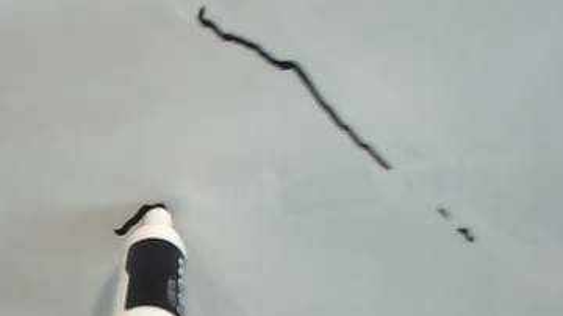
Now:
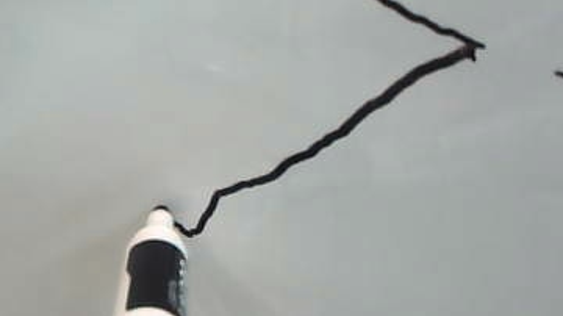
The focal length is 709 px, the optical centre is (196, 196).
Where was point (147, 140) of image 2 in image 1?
[95, 141]
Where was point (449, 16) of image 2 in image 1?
[371, 134]
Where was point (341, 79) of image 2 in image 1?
[272, 151]
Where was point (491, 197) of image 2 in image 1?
[367, 287]
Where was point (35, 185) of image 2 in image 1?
out of view
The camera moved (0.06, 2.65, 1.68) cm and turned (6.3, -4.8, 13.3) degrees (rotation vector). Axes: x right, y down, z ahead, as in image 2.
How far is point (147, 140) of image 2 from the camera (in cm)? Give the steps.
In image 1: (95, 141)
Lens distortion: small
Without the rotation = (95, 141) rotated by (-6.3, 4.8, -13.3) degrees = (154, 236)
Shift in y = 236 − 140 = 96 px
Pixels from centre = 236 − 196 = 40 px
Depth = (focal length × move down − pixels from centre × move ahead) / shift = (709 × 2.65 − 40 × 1.68) / 96 = (1878.85 − 67.2) / 96 = 1811.65 / 96 = 18.9 cm
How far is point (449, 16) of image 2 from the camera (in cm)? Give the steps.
In image 1: (371, 134)
Lens distortion: small
Without the rotation = (371, 134) rotated by (-6.3, 4.8, -13.3) degrees = (423, 165)
Shift in y = 165 − 16 = 149 px
Pixels from centre = 165 − 196 = -31 px
Depth = (focal length × move down − pixels from centre × move ahead) / shift = (709 × 2.65 − (-31) × 1.68) / 149 = (1878.85 − (-52.08)) / 149 = 1930.93 / 149 = 13.0 cm
